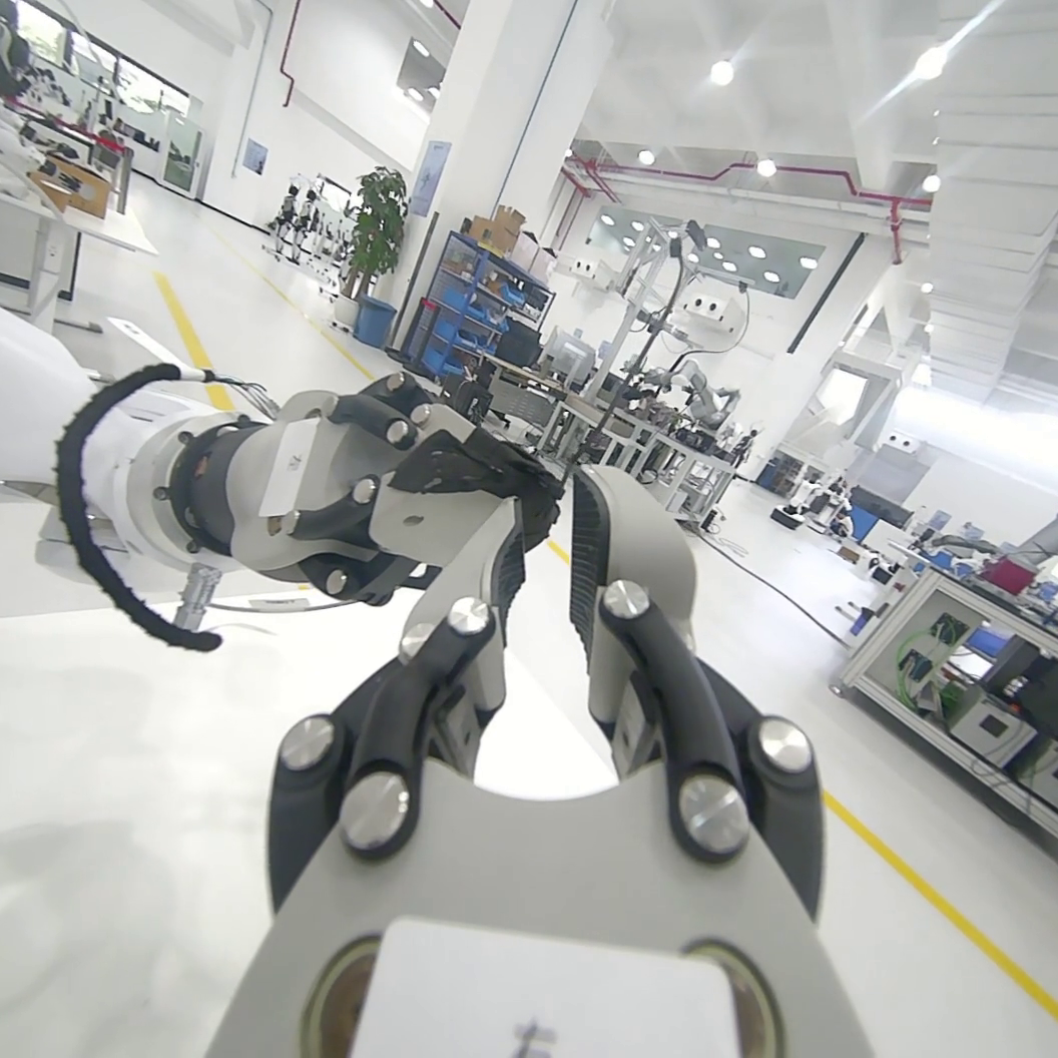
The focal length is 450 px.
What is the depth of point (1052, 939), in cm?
161.6
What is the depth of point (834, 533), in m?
6.212
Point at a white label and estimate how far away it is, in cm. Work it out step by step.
Pixel: (448, 990)
Edges: (370, 988), (729, 988)
Apparent size = 729 - 370 = 359 px
Real size ≈ 3.4 cm
Distance = focal length × real size / apparent size = 450 × 3.4 / 359 = 4.3 cm
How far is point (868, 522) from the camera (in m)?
5.921
